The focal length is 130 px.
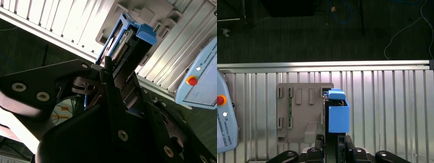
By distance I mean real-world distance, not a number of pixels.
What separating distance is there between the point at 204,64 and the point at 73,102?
51.19 inches

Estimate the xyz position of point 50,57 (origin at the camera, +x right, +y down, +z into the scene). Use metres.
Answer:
(-0.601, -0.244, 1.389)

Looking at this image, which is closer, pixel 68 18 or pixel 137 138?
pixel 137 138

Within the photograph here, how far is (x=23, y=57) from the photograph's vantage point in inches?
55.05

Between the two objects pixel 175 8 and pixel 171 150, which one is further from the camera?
pixel 175 8

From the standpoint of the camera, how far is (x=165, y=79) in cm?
56.0

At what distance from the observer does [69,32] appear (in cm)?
46.6

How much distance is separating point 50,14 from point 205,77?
23.64 inches

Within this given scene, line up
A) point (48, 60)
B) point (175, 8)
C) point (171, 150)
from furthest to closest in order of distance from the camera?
1. point (48, 60)
2. point (175, 8)
3. point (171, 150)

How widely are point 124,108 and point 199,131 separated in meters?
2.491

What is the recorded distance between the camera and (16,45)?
4.373 feet

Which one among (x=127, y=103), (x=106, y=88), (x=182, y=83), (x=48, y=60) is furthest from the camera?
(x=48, y=60)

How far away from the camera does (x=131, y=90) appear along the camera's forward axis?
0.428ft

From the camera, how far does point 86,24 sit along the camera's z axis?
44.9 centimetres

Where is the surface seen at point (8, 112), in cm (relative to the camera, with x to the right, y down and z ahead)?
(-5.0, 1.6, 6.7)

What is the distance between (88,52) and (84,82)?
1.351 feet

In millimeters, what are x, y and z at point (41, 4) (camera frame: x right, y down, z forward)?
(-210, -240, 421)

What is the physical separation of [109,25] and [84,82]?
0.382 meters

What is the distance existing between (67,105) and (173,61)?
4.281 feet

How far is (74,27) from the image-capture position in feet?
1.496

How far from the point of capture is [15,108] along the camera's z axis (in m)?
0.066

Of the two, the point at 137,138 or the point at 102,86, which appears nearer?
the point at 137,138

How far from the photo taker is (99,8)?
0.423 metres
